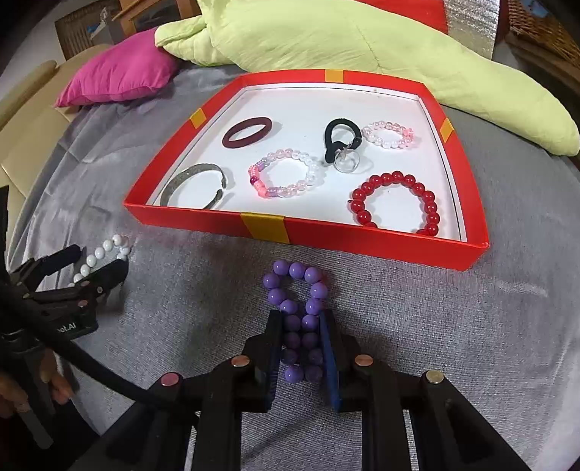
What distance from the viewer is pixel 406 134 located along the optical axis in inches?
7.33

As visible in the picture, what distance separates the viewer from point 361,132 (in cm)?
20.2

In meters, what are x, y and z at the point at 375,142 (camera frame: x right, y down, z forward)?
(0.076, -0.086, 0.189)

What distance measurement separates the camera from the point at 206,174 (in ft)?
0.651

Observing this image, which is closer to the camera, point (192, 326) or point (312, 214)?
point (192, 326)

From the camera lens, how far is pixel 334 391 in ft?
0.215

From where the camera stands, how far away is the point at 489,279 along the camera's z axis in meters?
0.111

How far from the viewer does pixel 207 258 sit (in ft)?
0.494

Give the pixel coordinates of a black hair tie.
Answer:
[342,138]

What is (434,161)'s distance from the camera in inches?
6.74

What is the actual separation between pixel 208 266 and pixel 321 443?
0.127 meters

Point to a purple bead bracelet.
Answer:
(298, 315)

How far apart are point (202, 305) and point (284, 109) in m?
0.230

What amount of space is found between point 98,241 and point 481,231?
31.8cm

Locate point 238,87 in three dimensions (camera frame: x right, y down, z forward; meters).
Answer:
(-0.078, -0.224, 0.294)

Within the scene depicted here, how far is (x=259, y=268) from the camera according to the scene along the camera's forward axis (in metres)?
0.141

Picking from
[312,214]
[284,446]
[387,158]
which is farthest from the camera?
[387,158]

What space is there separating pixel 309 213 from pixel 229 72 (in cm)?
41.4
